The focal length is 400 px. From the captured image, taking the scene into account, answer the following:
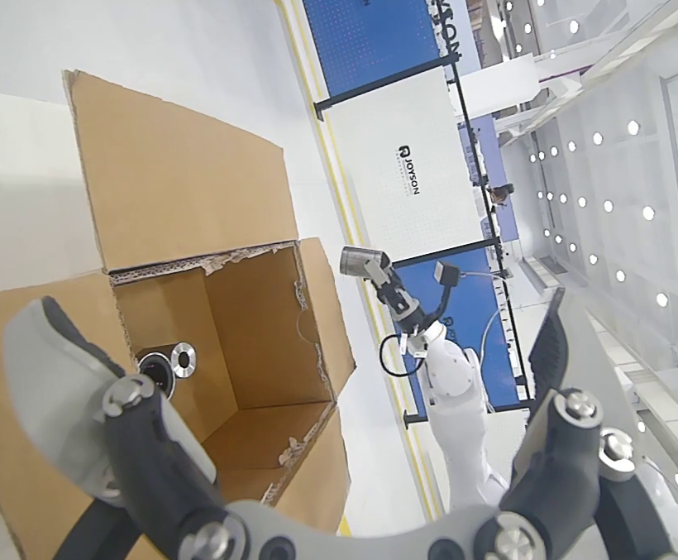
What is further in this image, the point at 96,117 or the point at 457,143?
the point at 457,143

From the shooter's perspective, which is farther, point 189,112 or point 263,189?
point 263,189

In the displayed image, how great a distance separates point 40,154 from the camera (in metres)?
0.385

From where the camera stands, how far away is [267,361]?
1.827ft

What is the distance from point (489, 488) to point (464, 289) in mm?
2603

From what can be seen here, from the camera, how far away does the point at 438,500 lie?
3.608 metres

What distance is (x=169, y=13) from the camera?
1.661m

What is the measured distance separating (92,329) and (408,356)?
1.743ft

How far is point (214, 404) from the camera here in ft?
1.769

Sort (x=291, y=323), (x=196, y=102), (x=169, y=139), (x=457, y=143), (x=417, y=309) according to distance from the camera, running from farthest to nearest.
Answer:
(x=457, y=143) > (x=196, y=102) > (x=417, y=309) > (x=291, y=323) > (x=169, y=139)

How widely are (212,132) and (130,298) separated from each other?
0.212 meters

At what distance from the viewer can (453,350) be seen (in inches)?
26.68

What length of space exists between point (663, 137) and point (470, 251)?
3.946 m

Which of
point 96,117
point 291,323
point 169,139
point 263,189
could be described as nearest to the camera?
point 96,117

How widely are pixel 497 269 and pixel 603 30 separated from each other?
178.28 inches

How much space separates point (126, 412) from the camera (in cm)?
8.2

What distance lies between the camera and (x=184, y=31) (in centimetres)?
175.2

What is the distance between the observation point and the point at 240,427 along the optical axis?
0.526 metres

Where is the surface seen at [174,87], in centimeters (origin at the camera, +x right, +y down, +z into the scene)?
(-65.9, -77.3, 160.2)

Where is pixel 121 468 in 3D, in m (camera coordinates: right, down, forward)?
(-0.042, 0.036, 0.077)

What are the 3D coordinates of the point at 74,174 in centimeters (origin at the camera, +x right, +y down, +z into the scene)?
(-27.3, -10.9, 41.6)

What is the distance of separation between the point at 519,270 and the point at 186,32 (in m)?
6.410

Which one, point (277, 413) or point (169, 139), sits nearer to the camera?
point (169, 139)
